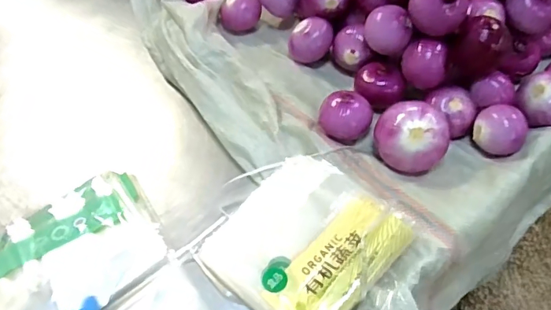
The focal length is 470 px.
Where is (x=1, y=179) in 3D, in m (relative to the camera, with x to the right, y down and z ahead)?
(-0.436, 0.039, 0.744)

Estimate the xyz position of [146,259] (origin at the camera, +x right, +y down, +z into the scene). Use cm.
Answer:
(-17.3, 14.0, 62.8)

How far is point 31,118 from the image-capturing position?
2.750 feet

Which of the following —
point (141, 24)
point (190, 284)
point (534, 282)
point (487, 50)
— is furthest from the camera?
point (534, 282)

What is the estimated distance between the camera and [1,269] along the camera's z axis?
635 millimetres

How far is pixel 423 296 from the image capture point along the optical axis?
710 millimetres

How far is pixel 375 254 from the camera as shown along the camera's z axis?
0.561m

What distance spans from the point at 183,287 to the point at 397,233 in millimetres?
279

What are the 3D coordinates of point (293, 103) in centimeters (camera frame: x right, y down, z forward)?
(3.1, -8.5, 77.5)

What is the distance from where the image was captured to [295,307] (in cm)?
55.0

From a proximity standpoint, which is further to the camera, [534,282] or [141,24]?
[534,282]

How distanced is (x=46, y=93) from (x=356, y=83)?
0.580 m

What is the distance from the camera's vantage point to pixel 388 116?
0.671 metres

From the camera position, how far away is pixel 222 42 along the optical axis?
0.830 m

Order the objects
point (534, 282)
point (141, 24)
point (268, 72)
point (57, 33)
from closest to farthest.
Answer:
1. point (268, 72)
2. point (141, 24)
3. point (57, 33)
4. point (534, 282)

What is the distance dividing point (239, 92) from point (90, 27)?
471 mm

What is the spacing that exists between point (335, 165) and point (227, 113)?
0.596 ft

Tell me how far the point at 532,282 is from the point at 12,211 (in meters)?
1.481

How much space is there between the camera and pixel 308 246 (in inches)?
23.78

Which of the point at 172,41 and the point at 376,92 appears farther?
the point at 172,41

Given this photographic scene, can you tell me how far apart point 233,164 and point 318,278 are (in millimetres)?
229

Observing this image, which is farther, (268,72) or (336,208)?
(268,72)

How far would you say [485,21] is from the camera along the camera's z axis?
2.255 feet
